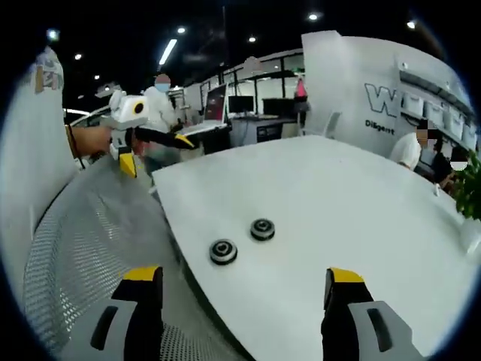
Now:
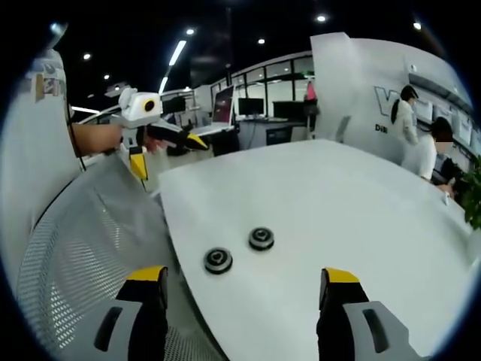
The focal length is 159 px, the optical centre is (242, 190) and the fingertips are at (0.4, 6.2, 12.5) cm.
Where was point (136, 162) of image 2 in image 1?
[125, 161]
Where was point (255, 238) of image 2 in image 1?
[257, 229]
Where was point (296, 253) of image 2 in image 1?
[297, 241]
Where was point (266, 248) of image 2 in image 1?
[267, 238]
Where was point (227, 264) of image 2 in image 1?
[232, 255]
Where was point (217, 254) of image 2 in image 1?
[222, 245]
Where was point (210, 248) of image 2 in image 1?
[215, 240]
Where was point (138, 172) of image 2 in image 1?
[128, 170]
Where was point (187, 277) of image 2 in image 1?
[193, 268]
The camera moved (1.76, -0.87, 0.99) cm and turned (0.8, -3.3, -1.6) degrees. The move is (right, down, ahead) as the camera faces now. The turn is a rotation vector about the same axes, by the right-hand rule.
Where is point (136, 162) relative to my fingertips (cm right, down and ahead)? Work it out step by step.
In image 1: (125, 161)
Lens distortion: too large to triangulate
Estimated depth ≈ 23.4 cm
Right of the camera ≈ -18.8 cm
Down from the camera ≈ -5.1 cm
Offset = (right, down, depth) - fingertips = (-18.8, -5.1, 23.4) - (0.4, 6.2, 12.5) = (-19.2, -11.3, 10.9) cm
Is that point where the fingertips would close? no
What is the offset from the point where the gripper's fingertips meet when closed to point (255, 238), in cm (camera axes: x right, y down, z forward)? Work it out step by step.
In image 1: (257, 229)
Lens distortion: small
With the camera's turn undone = (257, 229) rotated by (-0.8, 3.3, 1.6) degrees = (265, 232)
Shift in x = 265 - 255 = 10 px
Pixels from centre = 265 - 242 = 23 px
Depth = (focal length · move right - pixels from centre · move ahead) / shift = (159 · 1.76 - 23 · 0.99) / 10 = (279.84 - 22.77) / 10 = 257.07 / 10 = 25.7 cm
Right of the camera ≈ 2.2 cm
Down from the camera ≈ 8.0 cm
Offset = (right, down, depth) - fingertips = (2.2, 8.0, 25.7) - (0.4, 6.2, 12.5) = (1.8, 1.8, 13.2) cm
Is that point where the fingertips would close? no
